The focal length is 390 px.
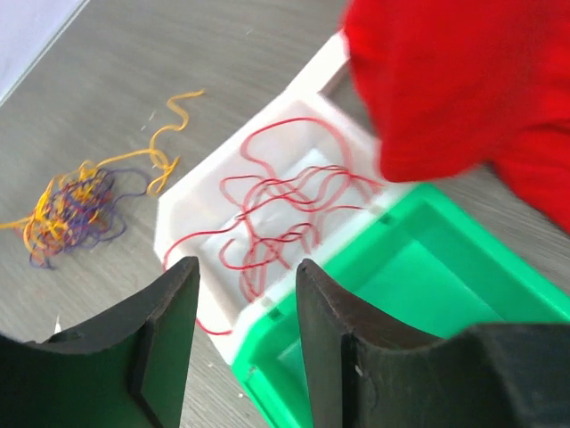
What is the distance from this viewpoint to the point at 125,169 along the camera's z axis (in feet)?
1.330

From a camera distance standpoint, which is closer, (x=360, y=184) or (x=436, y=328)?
(x=436, y=328)

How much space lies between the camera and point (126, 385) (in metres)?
0.062

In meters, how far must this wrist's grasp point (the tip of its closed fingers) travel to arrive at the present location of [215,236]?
0.202

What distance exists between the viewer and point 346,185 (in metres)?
0.334

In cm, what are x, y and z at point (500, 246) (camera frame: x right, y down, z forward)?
(11.8, 1.8, 22.1)

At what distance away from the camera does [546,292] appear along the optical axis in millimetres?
208

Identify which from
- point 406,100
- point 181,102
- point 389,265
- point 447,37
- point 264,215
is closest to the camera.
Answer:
point 447,37

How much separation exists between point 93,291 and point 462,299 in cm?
32.3

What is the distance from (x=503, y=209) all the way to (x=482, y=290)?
0.072 metres

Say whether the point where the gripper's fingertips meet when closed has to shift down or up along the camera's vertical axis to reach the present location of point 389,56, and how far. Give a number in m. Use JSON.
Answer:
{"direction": "up", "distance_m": 0.082}

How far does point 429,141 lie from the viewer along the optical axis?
0.178m

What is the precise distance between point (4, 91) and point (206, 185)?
1.720ft

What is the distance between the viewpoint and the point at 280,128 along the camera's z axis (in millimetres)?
288

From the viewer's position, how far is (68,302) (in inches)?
14.31

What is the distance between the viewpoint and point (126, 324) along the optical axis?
7.9 centimetres

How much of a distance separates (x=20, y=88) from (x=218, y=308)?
0.460m

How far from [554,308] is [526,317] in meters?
0.039

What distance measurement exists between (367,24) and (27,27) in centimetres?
62.4

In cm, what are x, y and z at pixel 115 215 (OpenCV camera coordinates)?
(-17.7, 0.1, 38.8)

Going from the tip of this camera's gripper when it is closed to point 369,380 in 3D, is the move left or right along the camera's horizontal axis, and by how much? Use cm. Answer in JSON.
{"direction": "right", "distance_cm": 2.8}

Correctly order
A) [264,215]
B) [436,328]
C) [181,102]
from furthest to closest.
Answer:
1. [181,102]
2. [264,215]
3. [436,328]

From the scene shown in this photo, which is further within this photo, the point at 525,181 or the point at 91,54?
the point at 91,54

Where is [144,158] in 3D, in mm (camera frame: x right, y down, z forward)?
(-152, -60, 405)

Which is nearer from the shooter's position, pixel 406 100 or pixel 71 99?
pixel 406 100

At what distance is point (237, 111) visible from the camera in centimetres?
39.7

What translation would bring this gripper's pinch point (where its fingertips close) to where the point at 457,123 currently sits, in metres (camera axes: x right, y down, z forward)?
(0.088, -0.058, 0.019)
